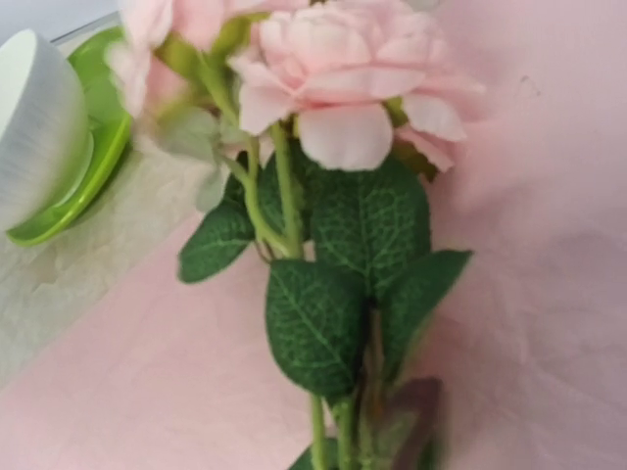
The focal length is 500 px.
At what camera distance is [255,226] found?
142 mm

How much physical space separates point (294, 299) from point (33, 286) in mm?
229

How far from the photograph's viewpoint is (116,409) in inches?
8.08

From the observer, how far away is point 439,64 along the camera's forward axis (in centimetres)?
12.5

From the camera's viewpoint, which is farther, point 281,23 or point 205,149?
point 205,149

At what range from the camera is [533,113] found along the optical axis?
0.147 metres

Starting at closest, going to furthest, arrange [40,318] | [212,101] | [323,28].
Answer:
[323,28] → [212,101] → [40,318]

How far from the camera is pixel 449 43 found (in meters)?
0.174

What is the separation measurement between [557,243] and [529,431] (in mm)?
52

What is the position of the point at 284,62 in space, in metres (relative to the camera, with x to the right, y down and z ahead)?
(-0.006, -0.046, 0.128)

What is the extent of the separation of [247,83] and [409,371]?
0.095 m

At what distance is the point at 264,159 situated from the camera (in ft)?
0.479

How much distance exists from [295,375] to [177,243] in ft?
0.378

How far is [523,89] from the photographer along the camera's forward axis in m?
0.152

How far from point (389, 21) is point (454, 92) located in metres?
0.026

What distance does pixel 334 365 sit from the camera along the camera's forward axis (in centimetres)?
11.8

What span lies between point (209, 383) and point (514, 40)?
0.166 meters

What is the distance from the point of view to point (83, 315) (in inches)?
9.48

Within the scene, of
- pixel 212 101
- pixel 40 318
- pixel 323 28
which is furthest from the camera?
pixel 40 318

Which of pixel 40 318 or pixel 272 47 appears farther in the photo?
pixel 40 318

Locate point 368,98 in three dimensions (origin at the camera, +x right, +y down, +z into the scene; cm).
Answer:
(1.5, -3.4, 12.2)

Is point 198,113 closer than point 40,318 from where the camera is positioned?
Yes

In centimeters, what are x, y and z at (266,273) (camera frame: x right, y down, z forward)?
(-1.5, 1.4, 18.4)
